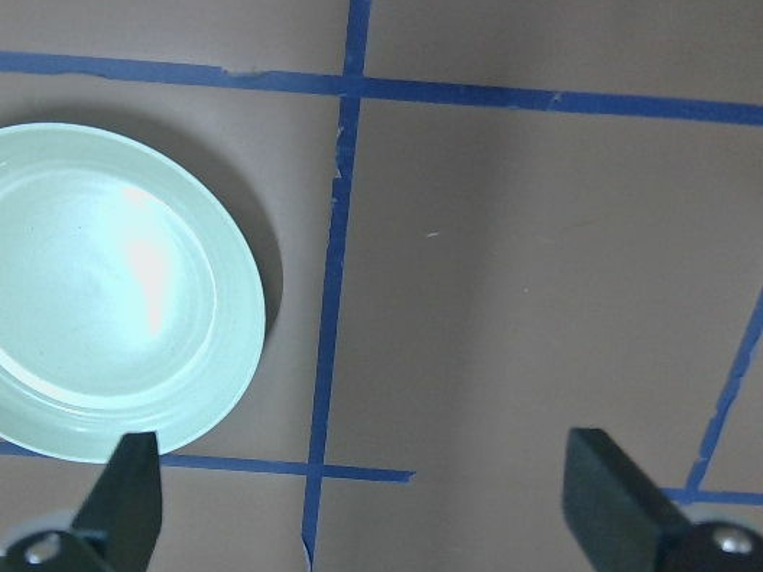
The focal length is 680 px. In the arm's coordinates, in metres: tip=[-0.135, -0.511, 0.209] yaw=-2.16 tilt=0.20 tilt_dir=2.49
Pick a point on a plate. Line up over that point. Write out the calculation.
Plate: pixel (77, 288)
Where the gripper would land: (346, 198)
Error right in the picture ≈ -0.148 m
Error up in the picture ≈ -0.048 m
Picture right, in the arm's axes = (cos(yaw), sin(yaw)) = (cos(-2.16), sin(-2.16)) = (-0.556, -0.831)
Picture up, in the arm's axes = (-sin(yaw), cos(yaw)) = (0.831, -0.556)
Move = error right * picture right + error up * picture up = -0.148 * (-0.556, -0.831) + (-0.048) * (0.831, -0.556) = (0.042, 0.150) m
New position = tip + move = (-0.135, -0.511) + (0.042, 0.150) = (-0.093, -0.361) m
Distance to move = sqrt(0.042^2 + 0.150^2) = 0.156 m
Already lined up (within 0.02 m)? 0.156 >= 0.02, so no
